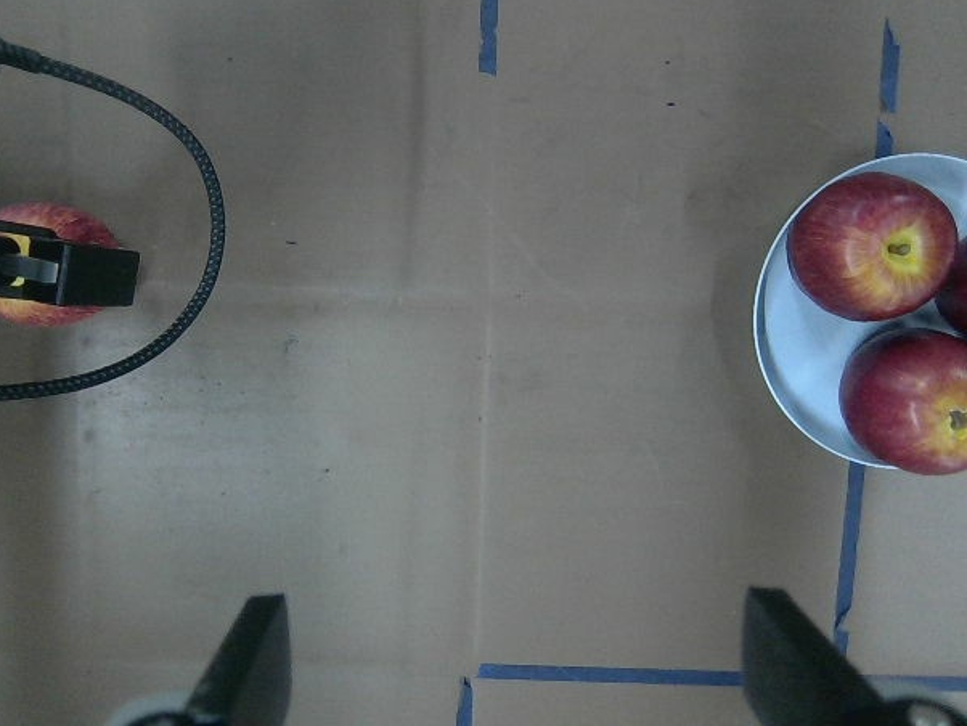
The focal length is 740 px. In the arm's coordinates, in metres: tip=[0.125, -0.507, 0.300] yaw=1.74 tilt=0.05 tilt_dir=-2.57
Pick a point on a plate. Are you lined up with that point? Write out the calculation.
Plate: pixel (803, 344)
Where the gripper would land: (488, 413)
Offset right in the picture ≈ 0.189 m
Offset up in the picture ≈ 0.040 m
Picture right, in the arm's axes = (cos(yaw), sin(yaw)) = (cos(1.74), sin(1.74)) = (-0.168, 0.986)
Picture up, in the arm's axes = (-sin(yaw), cos(yaw)) = (-0.986, -0.168)
Move = offset right × picture right + offset up × picture up = 0.189 × (-0.168, 0.986) + 0.040 × (-0.986, -0.168) = (-0.071, 0.180) m
Goal = tip + move = (0.125, -0.507) + (-0.071, 0.180) = (0.054, -0.327) m
Distance to move = √((-0.071)² + 0.180²) = 0.193 m
Lined up (within 0.02 m)? 0.193 ≥ 0.02, so no
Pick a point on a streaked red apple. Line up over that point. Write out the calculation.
Streaked red apple: pixel (73, 224)
Where the gripper would land: (488, 413)
Offset right in the picture ≈ -0.227 m
Offset up in the picture ≈ 0.115 m
Picture right, in the arm's axes = (cos(yaw), sin(yaw)) = (cos(1.74), sin(1.74)) = (-0.168, 0.986)
Picture up, in the arm's axes = (-sin(yaw), cos(yaw)) = (-0.986, -0.168)
Move = offset right × picture right + offset up × picture up = -0.227 × (-0.168, 0.986) + 0.115 × (-0.986, -0.168) = (-0.075, -0.243) m
Goal = tip + move = (0.125, -0.507) + (-0.075, -0.243) = (0.050, -0.750) m
Distance to move = √((-0.075)² + (-0.243)²) = 0.254 m
Lined up before moving (within 0.02 m)? 0.254 ≥ 0.02, so no
